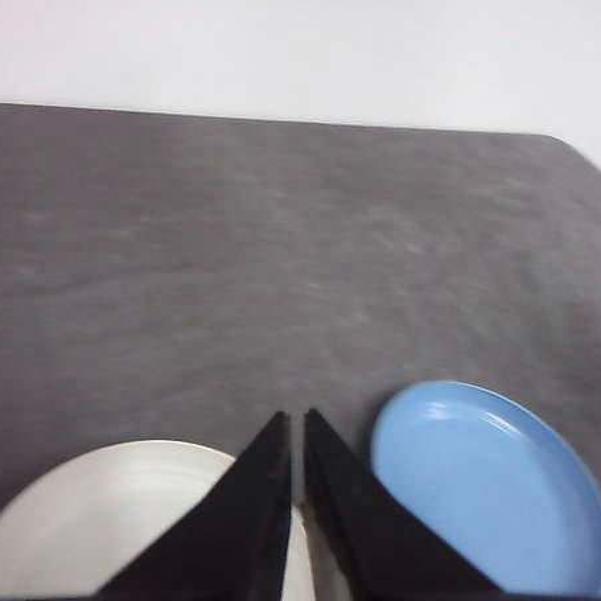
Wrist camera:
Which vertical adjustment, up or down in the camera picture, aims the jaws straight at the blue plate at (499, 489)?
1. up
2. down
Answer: 2.
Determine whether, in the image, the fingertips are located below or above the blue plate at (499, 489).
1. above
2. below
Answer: 1.
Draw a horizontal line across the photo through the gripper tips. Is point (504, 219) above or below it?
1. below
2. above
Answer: 2.
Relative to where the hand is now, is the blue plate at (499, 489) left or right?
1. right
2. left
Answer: 1.
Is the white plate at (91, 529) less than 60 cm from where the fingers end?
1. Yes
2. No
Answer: 1.
